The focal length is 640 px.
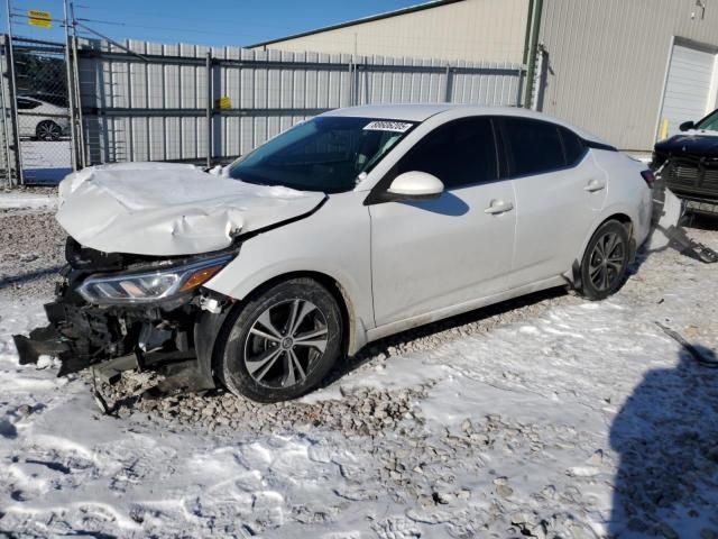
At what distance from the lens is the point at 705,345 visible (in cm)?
467

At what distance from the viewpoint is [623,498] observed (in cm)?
286

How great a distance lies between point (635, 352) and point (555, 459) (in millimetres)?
1702

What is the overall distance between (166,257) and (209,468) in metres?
1.06

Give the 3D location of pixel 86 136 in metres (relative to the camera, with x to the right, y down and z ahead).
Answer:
(-4.36, -2.13, 10.20)

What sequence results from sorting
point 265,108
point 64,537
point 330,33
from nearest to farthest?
point 64,537
point 265,108
point 330,33

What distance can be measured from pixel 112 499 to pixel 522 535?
5.72ft

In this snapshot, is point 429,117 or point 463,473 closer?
point 463,473

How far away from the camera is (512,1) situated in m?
16.3

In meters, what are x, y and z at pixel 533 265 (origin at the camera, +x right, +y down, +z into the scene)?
(1.32, -0.03, 4.80)

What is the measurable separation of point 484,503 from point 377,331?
137 cm

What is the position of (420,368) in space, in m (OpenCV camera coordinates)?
(0.40, 0.64, 4.12)

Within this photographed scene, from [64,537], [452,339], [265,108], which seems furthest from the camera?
[265,108]

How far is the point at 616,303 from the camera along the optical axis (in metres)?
5.51

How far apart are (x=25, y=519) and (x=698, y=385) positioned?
12.4 ft

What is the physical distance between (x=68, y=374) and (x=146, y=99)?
7997 millimetres

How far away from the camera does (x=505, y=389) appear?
3.90 metres

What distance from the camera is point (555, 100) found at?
16.8 m

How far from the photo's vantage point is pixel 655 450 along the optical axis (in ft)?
10.6

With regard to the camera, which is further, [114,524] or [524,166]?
[524,166]

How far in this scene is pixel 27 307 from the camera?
482 cm

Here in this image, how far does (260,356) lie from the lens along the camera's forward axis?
11.3ft

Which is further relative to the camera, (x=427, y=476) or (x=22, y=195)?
(x=22, y=195)
